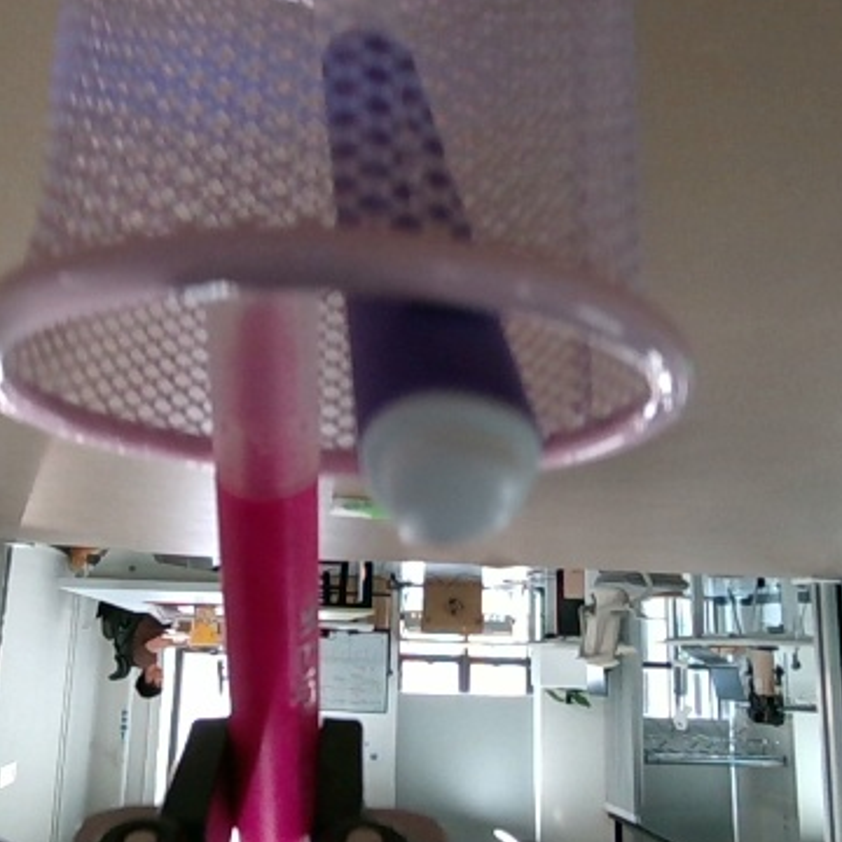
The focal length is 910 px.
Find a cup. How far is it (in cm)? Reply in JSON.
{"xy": [522, 183], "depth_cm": 9.4}
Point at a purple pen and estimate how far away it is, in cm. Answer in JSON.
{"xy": [424, 326], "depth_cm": 8.5}
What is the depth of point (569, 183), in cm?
9.7
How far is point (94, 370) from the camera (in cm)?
13.3
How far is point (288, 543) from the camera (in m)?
0.127
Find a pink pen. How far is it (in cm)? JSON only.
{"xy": [272, 651], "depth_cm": 13.2}
